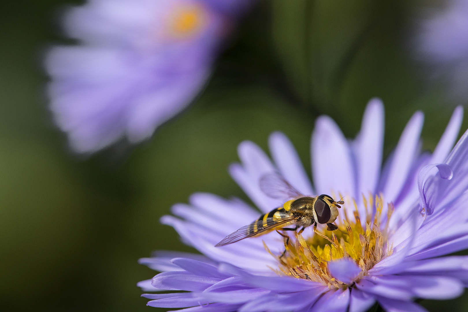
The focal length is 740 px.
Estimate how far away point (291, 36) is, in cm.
6.9
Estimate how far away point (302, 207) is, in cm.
5.7
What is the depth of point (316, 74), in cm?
7.0
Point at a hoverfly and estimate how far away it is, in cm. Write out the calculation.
Position in the image: (288, 211)
Edges: (215, 246), (343, 201)
Size in the image = sqrt((343 - 215)**2 + (246 - 201)**2) = 136 px
Actual size ~ 1.1 cm
Distance from the camera = focal length * actual size / size in the image = 740 * 1.1 / 136 = 6.0 cm
